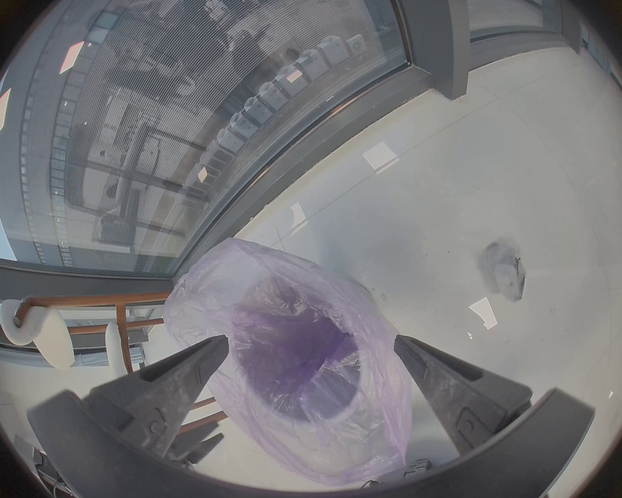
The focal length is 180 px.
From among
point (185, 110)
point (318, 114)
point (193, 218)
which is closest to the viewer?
point (185, 110)

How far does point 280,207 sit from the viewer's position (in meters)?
0.534

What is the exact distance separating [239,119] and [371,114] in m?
0.347

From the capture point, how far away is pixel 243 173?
537 millimetres

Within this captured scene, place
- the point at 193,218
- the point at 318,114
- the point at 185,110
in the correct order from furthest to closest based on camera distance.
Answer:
the point at 193,218 → the point at 318,114 → the point at 185,110

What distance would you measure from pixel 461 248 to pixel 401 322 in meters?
0.202

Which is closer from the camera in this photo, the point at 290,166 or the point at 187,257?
the point at 290,166

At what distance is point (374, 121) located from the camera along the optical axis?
1.348 ft

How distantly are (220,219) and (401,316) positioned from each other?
649 millimetres

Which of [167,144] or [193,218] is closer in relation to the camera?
[167,144]

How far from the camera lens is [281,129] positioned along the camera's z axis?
44.7 centimetres

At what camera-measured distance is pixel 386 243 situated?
37.9 centimetres

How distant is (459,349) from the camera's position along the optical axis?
268 millimetres

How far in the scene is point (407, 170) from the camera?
366 millimetres

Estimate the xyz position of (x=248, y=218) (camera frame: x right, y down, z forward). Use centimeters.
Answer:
(-21.6, -10.7, 58.8)

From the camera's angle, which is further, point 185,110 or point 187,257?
point 187,257

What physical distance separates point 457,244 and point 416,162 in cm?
21.0

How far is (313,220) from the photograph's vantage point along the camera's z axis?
18.68 inches

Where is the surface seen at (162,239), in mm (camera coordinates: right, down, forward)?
(-631, -42, 614)

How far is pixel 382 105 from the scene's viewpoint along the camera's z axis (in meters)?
0.368

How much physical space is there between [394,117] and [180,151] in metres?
0.587

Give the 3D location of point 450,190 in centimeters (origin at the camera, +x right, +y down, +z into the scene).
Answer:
(30.6, -13.1, 31.6)

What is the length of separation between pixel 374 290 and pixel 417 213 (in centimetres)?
19.7
